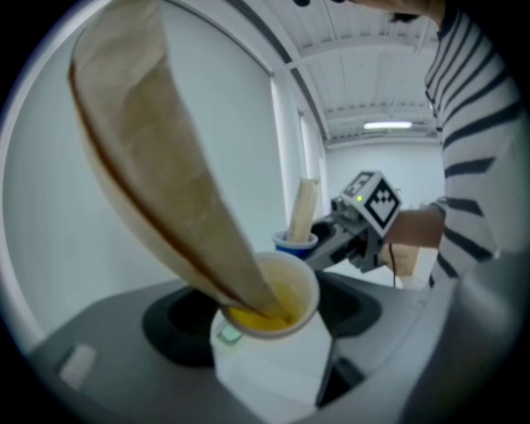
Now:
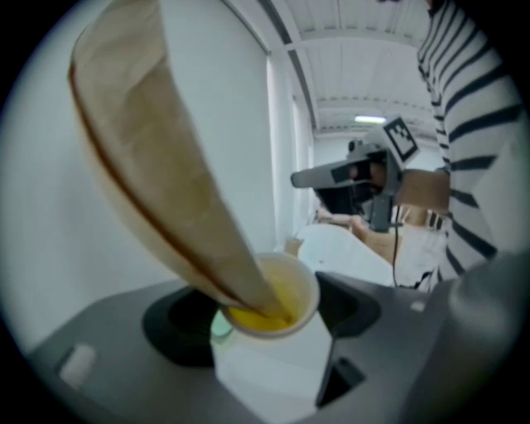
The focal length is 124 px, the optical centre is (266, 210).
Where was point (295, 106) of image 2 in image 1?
[302, 121]
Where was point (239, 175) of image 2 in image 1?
[251, 199]
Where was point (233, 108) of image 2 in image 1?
[242, 138]
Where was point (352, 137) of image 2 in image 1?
[363, 144]
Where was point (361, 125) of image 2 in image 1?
[371, 131]
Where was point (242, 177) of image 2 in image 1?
[253, 201]
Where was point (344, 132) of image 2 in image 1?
[355, 140]
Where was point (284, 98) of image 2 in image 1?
[290, 119]
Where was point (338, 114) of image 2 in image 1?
[347, 123]
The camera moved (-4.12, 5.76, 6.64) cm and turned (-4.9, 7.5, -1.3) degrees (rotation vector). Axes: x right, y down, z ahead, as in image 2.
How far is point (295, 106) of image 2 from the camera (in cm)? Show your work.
Match in image 1: (302, 121)
Lens distortion: too large to triangulate
Depth ≈ 163.8 cm
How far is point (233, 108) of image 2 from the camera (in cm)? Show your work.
Match in image 1: (242, 138)
Lens distortion: too large to triangulate
Depth ≈ 53.9 cm
